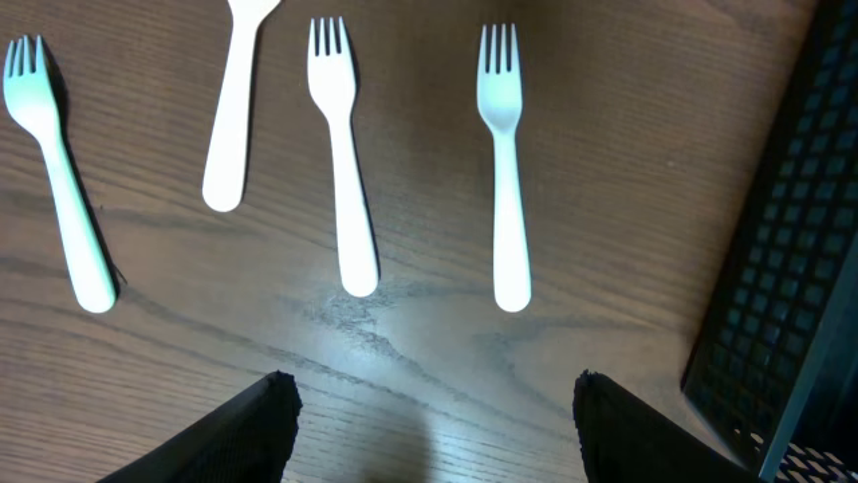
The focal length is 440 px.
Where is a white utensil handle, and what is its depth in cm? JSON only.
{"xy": [511, 239], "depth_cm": 25.9}
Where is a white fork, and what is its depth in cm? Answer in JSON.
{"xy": [28, 94], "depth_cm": 23.6}
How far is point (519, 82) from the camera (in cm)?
24.3
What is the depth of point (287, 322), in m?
0.266
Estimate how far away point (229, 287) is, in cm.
26.3
